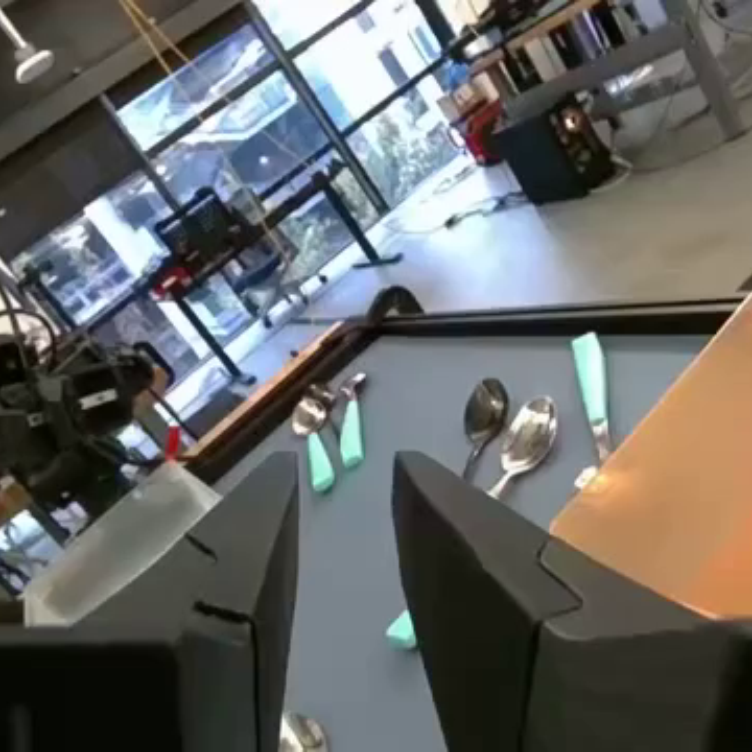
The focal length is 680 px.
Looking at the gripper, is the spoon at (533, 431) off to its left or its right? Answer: right
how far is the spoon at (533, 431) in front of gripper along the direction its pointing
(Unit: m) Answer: 0.292 m
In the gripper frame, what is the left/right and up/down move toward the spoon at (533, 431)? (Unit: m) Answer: right 0.139 m / down 0.128 m
